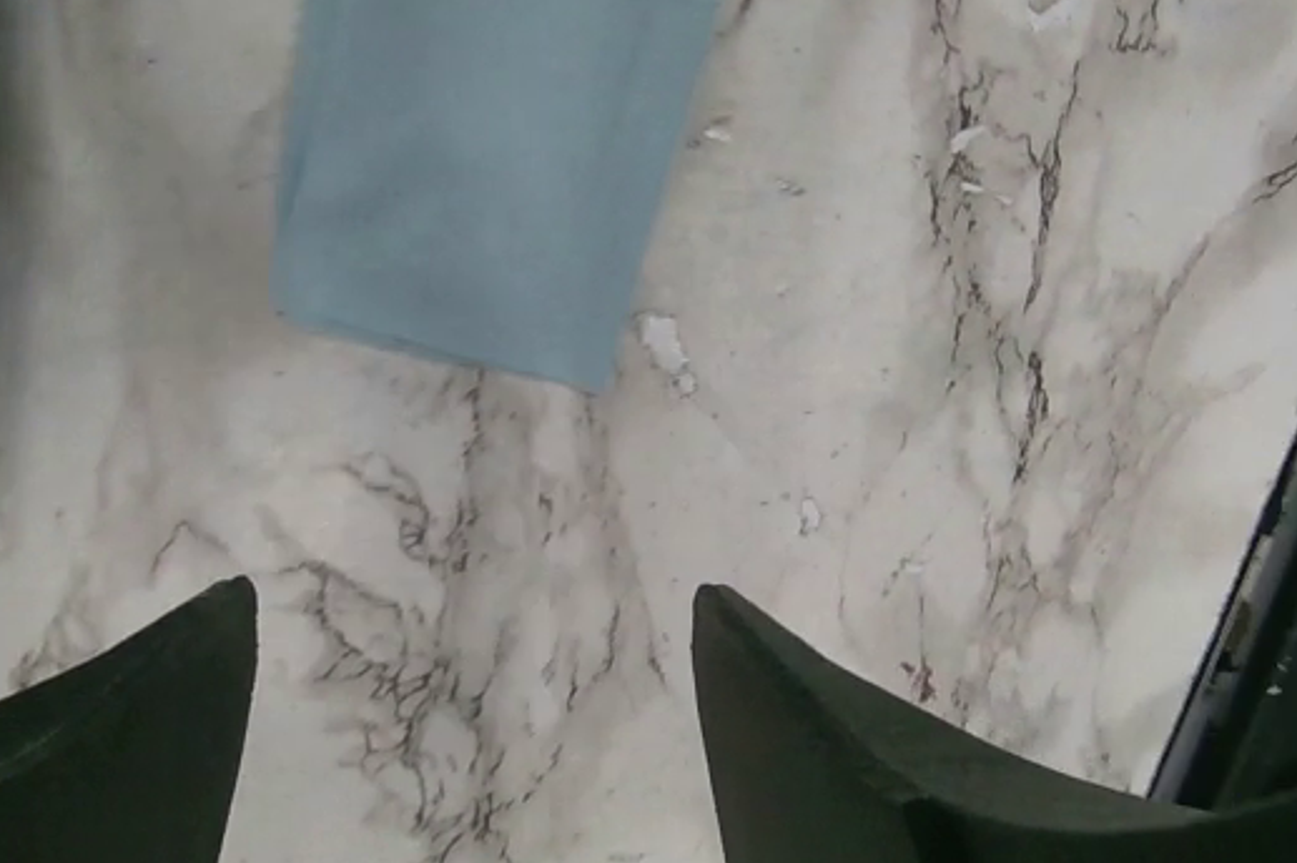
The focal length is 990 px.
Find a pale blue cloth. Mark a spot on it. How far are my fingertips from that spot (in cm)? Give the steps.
Where the fingertips would meet: at (473, 608), depth ~ 14.9 cm
Pale blue cloth: at (505, 33), depth ~ 17.4 cm
Ahead = object depth - fingertip depth = 17.4 - 14.9 = 2.5 cm
Right of the fingertips ~ 0.5 cm
Down from the fingertips ~ -9.9 cm
Total distance = sqrt(ahead**2 + right**2 + down**2) = sqrt(2.5**2 + 0.5**2 + (-9.9)**2) = 10.2 cm
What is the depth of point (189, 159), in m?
0.176
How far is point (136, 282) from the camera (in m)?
0.184
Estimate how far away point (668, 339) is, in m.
0.200
